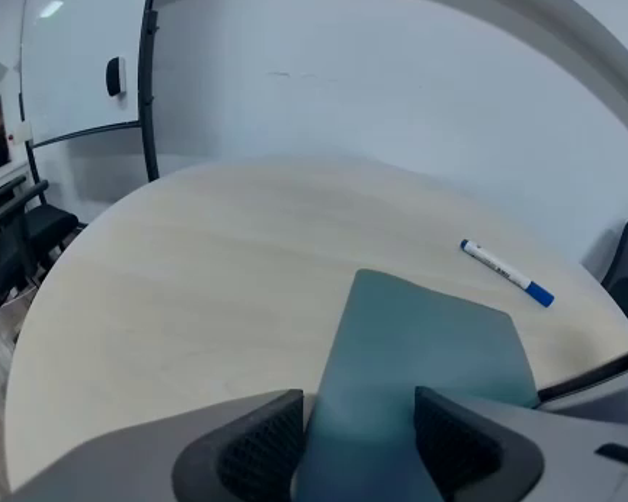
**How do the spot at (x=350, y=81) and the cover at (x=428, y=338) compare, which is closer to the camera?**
the cover at (x=428, y=338)

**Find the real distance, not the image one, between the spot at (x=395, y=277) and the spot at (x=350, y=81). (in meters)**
approx. 0.758 metres

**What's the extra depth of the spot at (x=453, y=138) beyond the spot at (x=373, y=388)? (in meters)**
approx. 0.547 metres

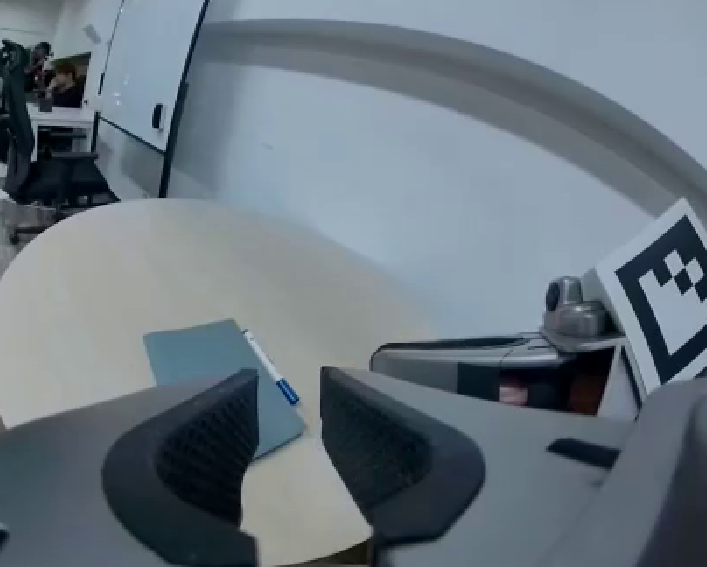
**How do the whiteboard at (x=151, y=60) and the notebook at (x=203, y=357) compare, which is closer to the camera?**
the notebook

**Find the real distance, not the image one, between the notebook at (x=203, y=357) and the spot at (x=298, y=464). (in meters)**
approx. 0.206 metres

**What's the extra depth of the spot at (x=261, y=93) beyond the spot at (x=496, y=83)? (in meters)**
approx. 0.288 metres

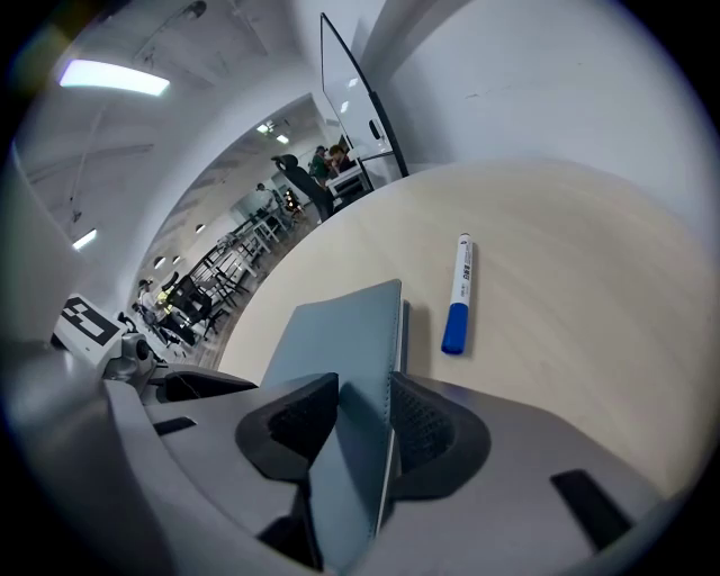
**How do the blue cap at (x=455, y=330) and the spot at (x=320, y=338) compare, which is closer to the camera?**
the blue cap at (x=455, y=330)

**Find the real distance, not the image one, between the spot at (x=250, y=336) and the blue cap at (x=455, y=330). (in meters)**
approx. 0.319 metres

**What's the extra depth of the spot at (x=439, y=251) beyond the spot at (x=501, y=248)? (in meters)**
approx. 0.042 metres

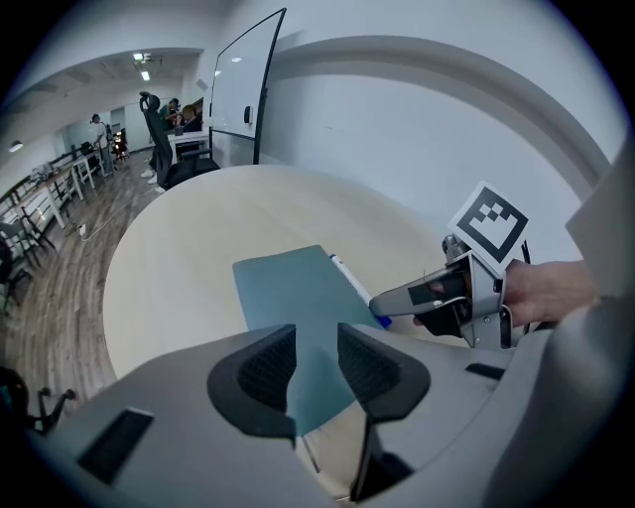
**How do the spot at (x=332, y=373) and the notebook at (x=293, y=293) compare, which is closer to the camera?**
the spot at (x=332, y=373)

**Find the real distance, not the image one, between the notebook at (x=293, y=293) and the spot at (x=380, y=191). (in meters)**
approx. 0.795 metres

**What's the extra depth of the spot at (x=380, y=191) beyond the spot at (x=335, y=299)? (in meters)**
approx. 0.561 metres

